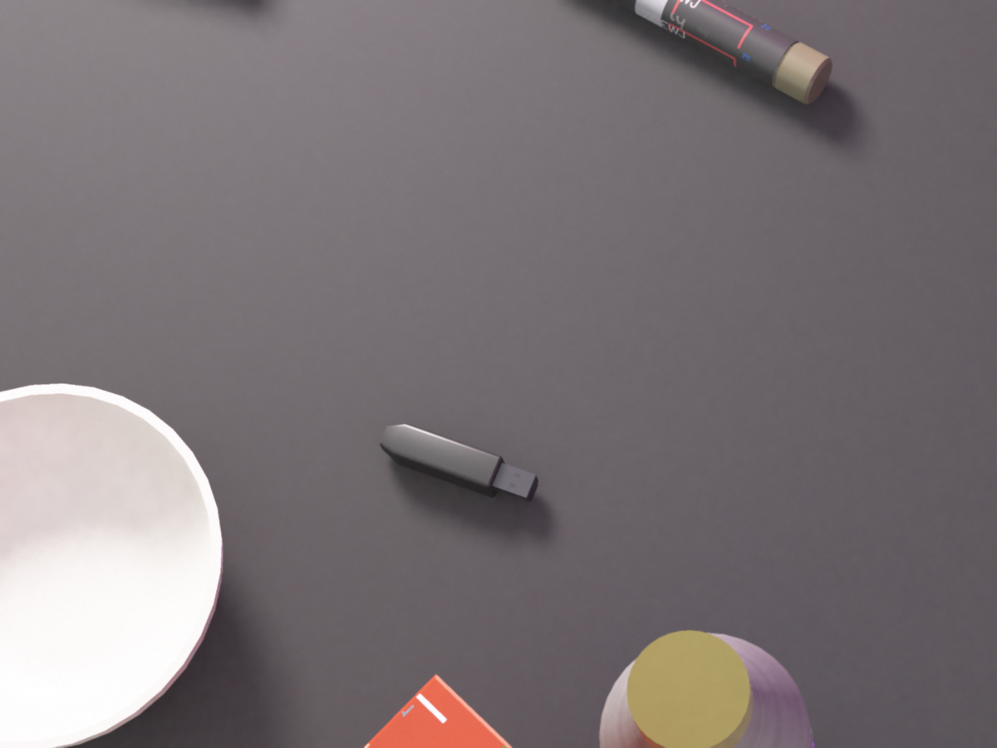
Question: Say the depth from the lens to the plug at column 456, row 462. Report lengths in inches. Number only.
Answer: 33.6

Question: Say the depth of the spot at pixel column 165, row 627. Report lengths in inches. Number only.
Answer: 33.6

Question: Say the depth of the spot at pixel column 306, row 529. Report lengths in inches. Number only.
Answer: 34.1

